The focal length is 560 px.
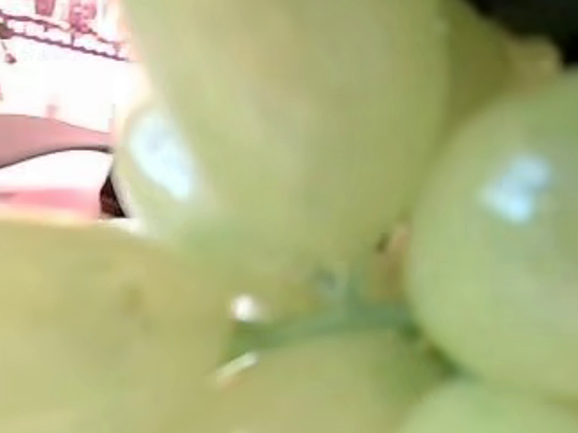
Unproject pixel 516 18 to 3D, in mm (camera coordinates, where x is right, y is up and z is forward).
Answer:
(28, 25, 70)

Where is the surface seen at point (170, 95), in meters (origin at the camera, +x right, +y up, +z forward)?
(-0.014, 0.015, 0.080)

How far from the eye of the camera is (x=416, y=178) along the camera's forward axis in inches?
2.99

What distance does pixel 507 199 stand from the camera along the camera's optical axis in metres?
0.06

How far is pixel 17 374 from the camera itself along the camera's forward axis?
7.4 cm

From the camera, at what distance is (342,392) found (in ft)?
0.25

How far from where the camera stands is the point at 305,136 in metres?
0.07

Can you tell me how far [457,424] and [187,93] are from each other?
0.180 ft

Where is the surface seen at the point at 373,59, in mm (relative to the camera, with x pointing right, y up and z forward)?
(10, 19, 71)

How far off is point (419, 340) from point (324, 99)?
0.04 metres

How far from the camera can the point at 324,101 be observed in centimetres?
7.3

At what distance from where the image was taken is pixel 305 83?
73 millimetres

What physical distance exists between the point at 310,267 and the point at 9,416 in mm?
41

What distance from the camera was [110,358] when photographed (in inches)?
3.00

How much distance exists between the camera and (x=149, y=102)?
0.273 feet

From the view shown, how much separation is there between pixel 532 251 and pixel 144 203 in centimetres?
5.6

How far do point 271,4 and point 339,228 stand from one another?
1.11 inches
